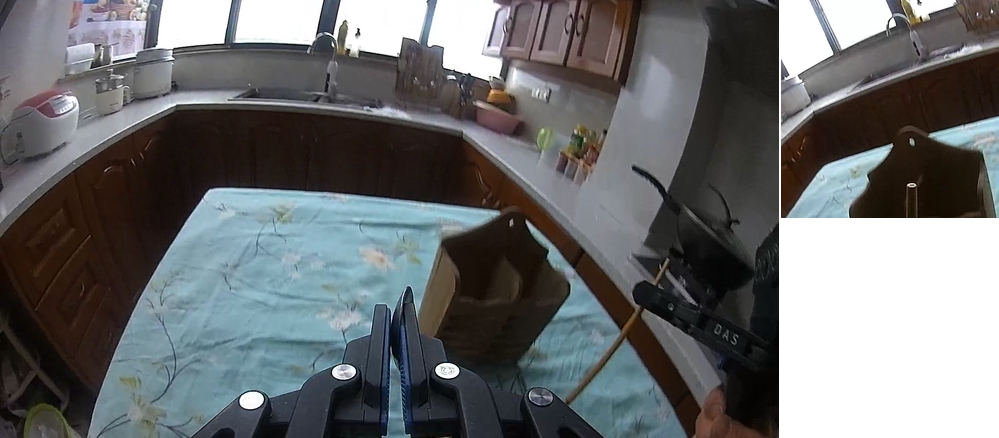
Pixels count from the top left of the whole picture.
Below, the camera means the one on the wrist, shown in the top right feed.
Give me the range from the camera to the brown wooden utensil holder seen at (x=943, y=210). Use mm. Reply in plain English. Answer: Relative to the camera, the brown wooden utensil holder seen at (x=943, y=210) sits at a depth of 268 mm.
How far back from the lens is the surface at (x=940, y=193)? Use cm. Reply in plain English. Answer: From where the picture was taken, the surface at (x=940, y=193) is about 26.7 cm away.
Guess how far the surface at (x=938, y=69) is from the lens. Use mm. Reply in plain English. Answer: The surface at (x=938, y=69) sits 1384 mm from the camera.
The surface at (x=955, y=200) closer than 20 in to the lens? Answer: Yes.
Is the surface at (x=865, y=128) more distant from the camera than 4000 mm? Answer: No.
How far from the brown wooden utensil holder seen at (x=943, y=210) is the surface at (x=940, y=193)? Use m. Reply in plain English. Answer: The segment joining the surface at (x=940, y=193) and the brown wooden utensil holder seen at (x=943, y=210) has a length of 0.024 m.
